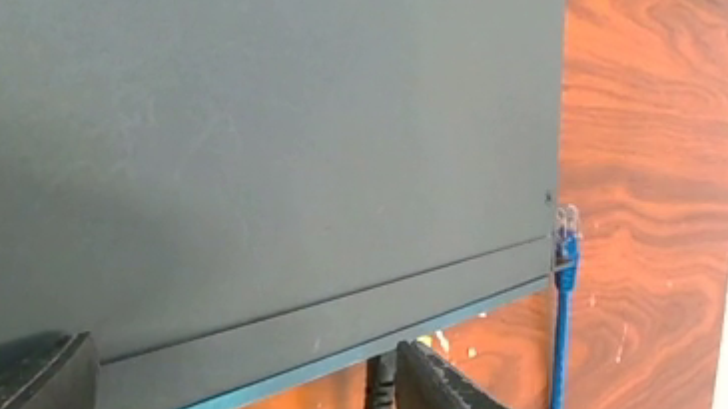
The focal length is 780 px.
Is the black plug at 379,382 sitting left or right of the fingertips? Right.
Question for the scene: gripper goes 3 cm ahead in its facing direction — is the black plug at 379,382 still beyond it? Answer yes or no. Yes
